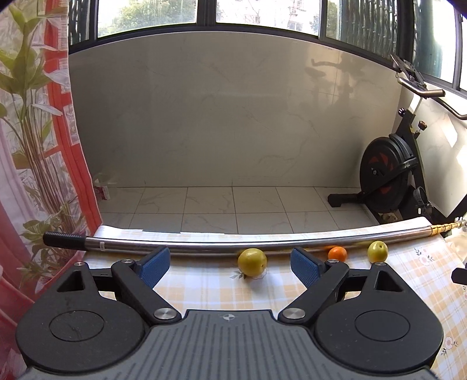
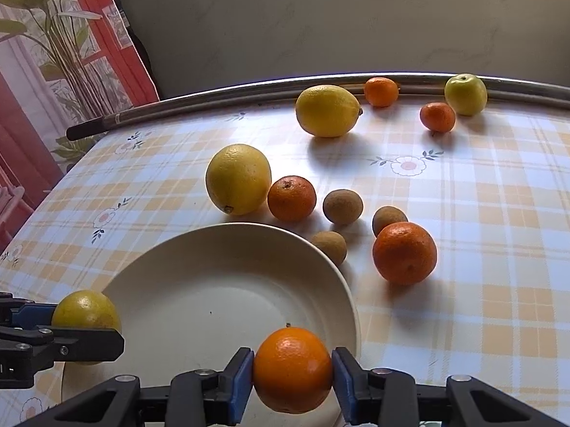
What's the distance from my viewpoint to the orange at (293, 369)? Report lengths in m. Depth: 0.122 m.
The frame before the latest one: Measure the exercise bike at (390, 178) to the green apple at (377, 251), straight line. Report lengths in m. I'd say 0.919 m.
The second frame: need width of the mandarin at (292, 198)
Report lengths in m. I'd say 0.037 m.
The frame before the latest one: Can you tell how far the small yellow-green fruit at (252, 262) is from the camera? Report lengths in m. The camera is 0.339 m from the small yellow-green fruit at (252, 262).
